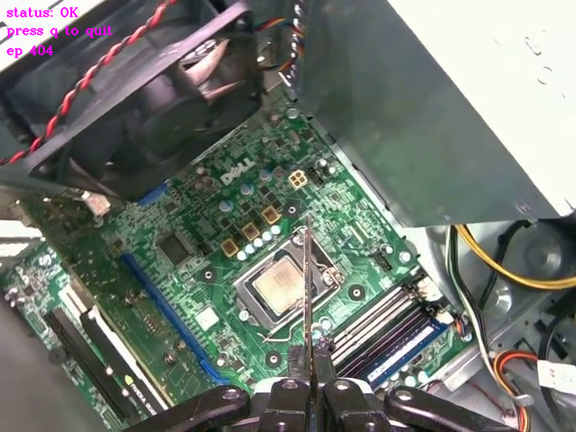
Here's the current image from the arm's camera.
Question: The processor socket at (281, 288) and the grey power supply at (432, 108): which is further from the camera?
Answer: Probably the processor socket.

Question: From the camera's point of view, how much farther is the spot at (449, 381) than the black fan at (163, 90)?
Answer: by 11.7 centimeters

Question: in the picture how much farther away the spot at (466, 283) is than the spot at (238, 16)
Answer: Roughly 15.2 centimeters.

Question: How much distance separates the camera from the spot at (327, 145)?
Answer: Somewhere near 26.1 centimeters.

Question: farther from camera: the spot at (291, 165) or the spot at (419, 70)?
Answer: That would be the spot at (291, 165).

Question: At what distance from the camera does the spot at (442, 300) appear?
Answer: Roughly 23.9 centimeters.

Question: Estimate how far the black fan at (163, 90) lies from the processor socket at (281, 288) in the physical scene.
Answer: Roughly 15.2 centimeters in a straight line.

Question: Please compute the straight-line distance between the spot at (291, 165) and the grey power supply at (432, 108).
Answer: It's about 13.1 centimeters.

